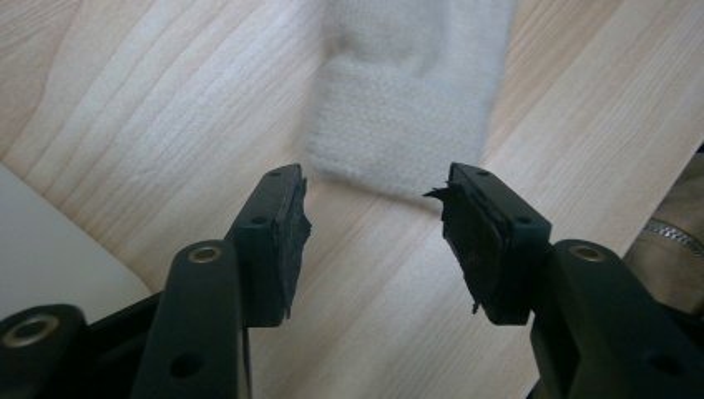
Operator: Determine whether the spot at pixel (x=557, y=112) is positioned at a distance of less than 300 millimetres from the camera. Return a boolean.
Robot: true
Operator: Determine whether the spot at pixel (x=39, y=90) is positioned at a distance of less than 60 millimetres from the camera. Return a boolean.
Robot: false
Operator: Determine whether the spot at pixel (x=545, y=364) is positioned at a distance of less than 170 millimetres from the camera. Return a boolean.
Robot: true
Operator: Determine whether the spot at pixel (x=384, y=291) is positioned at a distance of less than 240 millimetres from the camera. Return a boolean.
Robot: true
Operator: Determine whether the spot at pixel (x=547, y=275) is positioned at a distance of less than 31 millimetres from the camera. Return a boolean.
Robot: false
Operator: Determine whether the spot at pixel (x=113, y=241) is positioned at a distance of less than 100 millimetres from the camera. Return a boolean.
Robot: false
